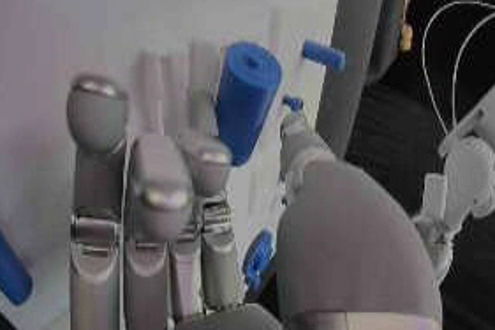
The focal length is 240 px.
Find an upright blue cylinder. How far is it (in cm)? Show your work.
Position in the image: (247, 94)
Endpoints: (217, 99), (269, 109)
Span in pixels = sqrt((269 - 217)**2 + (109 - 99)**2) = 53 px
Physical span ~ 2.9 cm
Depth = focal length * physical span / span in pixels = 240 * 2.9 / 53 = 13.1 cm
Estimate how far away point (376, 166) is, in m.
1.52
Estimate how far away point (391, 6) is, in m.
1.06
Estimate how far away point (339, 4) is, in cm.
28.2
